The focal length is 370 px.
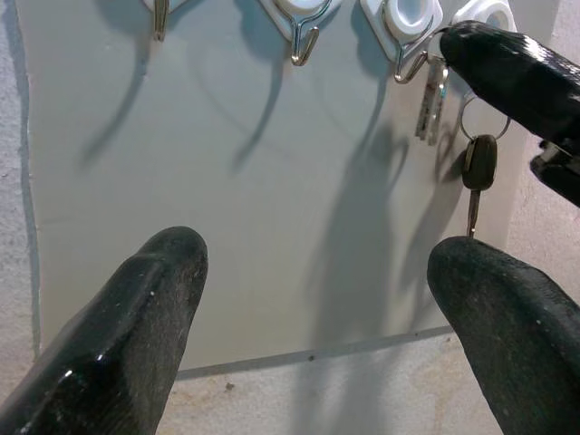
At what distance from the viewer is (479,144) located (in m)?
0.226

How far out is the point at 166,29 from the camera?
16.0 centimetres

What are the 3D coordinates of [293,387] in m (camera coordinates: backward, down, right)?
(-0.238, 0.110, 0.001)

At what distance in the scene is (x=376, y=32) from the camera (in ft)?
0.653

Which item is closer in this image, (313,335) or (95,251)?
(95,251)

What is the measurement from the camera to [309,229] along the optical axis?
0.212 metres

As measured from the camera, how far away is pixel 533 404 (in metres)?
0.063

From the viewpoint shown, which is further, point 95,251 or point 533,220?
point 533,220

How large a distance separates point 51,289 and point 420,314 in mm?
230

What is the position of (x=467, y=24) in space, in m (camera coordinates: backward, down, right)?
(-0.177, -0.094, 0.085)

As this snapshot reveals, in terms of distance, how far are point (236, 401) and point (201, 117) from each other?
167 millimetres

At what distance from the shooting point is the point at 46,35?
0.474 feet

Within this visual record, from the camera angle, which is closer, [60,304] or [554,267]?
[60,304]

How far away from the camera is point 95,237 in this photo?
0.170 meters

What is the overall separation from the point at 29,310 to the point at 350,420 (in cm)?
21.8

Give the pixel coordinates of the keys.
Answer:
(434, 91)

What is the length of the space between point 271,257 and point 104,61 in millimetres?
123

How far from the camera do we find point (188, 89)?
17.0cm

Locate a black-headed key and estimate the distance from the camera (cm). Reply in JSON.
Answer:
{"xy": [478, 172], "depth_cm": 22.5}
